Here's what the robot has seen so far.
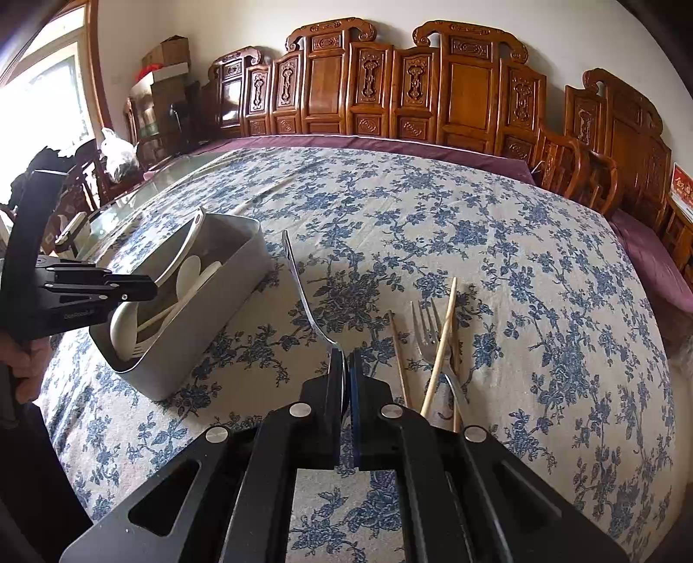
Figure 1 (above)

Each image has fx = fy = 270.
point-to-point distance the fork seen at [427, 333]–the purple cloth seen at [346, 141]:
106.0 centimeters
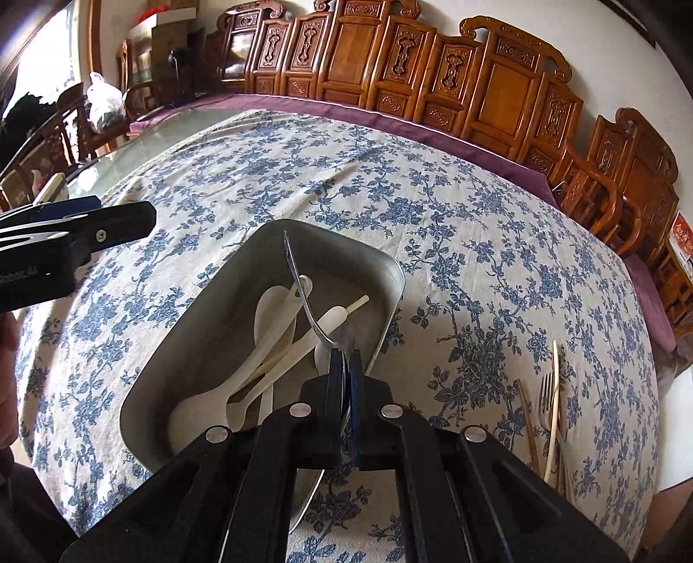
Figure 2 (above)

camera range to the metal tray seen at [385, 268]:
20.0 centimeters
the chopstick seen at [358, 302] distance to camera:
21.8 centimeters
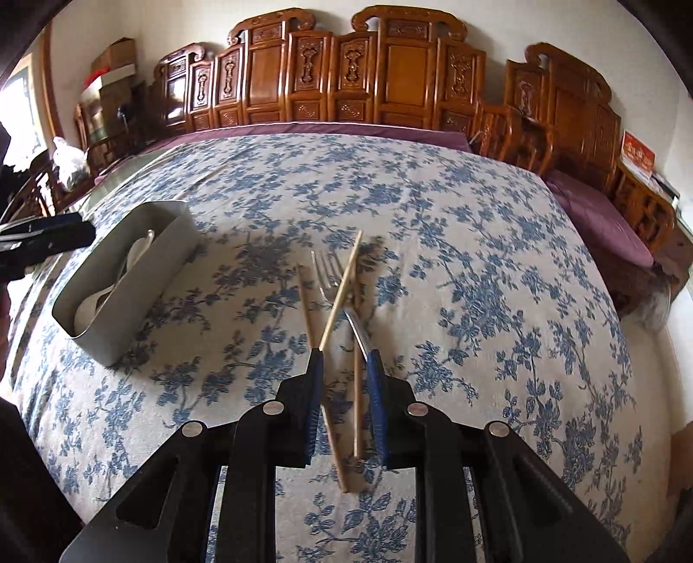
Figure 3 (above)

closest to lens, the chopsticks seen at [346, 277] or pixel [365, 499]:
pixel [365, 499]
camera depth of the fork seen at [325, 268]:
26.2 centimeters
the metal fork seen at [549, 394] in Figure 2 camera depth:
19.2 centimeters
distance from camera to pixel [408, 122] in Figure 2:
91.5 centimeters
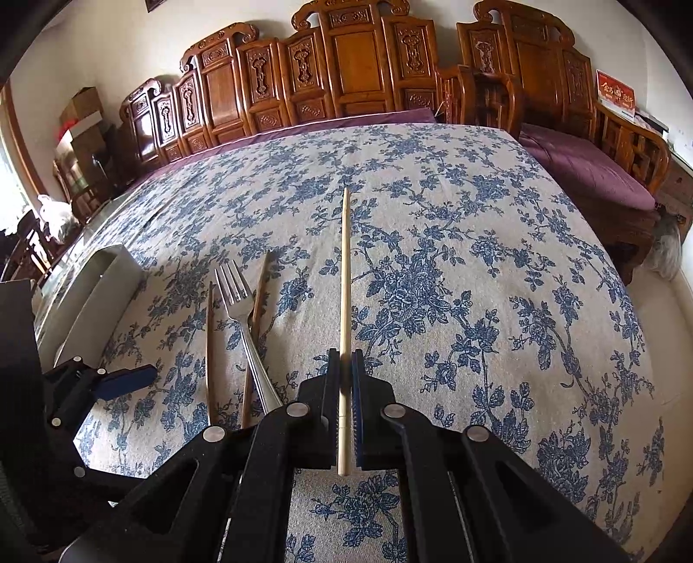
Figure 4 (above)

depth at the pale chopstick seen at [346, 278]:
15.5 centimeters
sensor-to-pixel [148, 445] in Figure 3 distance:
14.1 centimeters
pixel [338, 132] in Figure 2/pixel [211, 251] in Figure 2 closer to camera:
pixel [211, 251] in Figure 2
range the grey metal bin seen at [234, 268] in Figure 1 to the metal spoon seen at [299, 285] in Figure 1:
6.9 centimeters
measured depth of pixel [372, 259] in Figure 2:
20.3 centimeters
